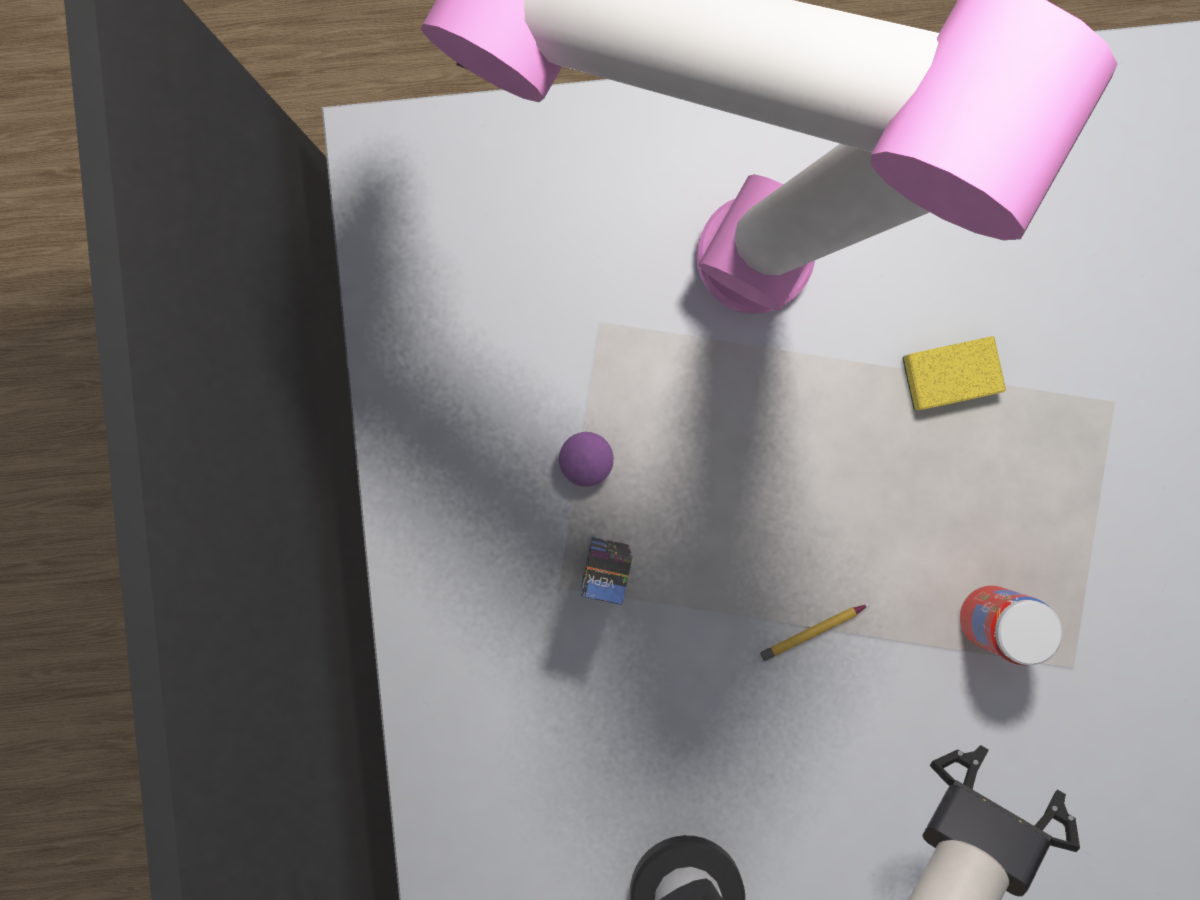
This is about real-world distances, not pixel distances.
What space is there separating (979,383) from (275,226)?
733mm

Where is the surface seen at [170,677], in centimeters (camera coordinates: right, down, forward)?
(-28.9, 15.3, 100.4)

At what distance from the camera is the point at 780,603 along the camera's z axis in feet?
5.12

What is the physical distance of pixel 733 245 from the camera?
4.682 ft

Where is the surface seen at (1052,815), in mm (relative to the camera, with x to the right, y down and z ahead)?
(388, 313, 1279)

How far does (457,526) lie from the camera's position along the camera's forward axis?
5.131 ft

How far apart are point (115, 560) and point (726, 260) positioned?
119.6 cm

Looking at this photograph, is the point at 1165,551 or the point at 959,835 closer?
the point at 959,835

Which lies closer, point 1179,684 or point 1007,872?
point 1007,872

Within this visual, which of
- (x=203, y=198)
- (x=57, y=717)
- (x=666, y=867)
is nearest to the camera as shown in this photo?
(x=203, y=198)

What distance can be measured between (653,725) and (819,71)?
35.37 inches

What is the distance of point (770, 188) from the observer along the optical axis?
1.43 metres

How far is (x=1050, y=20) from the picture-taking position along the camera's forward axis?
0.76 m

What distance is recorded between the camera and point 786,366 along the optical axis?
156.3 cm

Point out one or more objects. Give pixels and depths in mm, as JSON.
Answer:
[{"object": "box", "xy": [606, 571], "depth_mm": 1375}, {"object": "jar", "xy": [1011, 625], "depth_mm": 1413}]

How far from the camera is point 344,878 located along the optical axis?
1.52m

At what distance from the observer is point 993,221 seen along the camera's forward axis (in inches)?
31.31

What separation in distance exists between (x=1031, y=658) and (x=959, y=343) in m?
0.33
